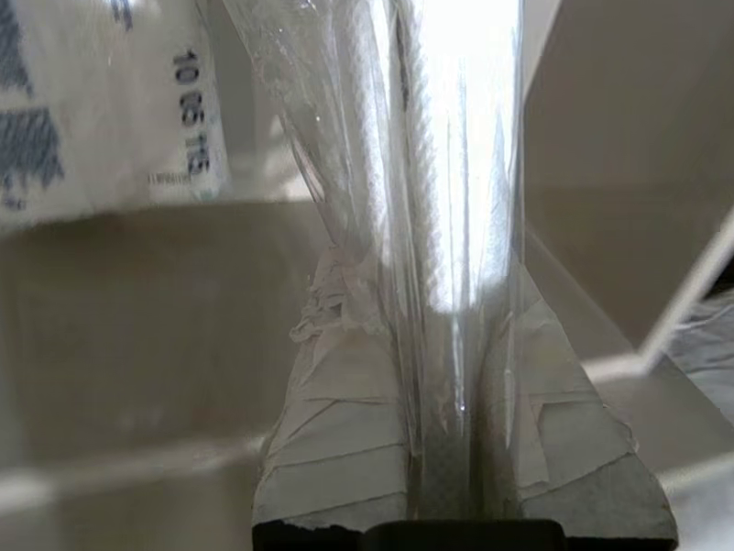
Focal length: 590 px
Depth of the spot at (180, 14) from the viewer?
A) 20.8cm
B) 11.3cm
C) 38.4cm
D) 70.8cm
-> A
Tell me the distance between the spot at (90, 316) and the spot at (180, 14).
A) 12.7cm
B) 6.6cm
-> A
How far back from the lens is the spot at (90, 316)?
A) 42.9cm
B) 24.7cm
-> B
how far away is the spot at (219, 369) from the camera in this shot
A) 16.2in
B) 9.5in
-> B
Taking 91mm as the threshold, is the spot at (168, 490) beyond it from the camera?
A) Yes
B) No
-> A
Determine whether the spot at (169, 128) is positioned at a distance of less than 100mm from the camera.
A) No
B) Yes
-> A
